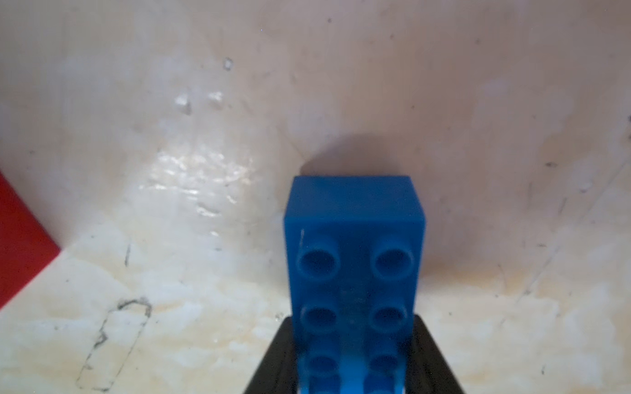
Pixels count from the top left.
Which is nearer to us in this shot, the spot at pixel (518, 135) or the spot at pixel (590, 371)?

The spot at pixel (518, 135) is closer to the camera.

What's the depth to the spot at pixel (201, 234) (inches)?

3.9 in.

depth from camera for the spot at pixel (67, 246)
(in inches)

I'd say 4.0 in.

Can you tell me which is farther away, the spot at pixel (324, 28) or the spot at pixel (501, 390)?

The spot at pixel (501, 390) is the more distant one.

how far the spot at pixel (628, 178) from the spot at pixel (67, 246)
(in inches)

Around 6.7 in, point to point.

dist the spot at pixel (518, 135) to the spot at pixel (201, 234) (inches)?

approx 3.8 in

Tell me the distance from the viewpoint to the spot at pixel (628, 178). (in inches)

Roughly 3.3 in.

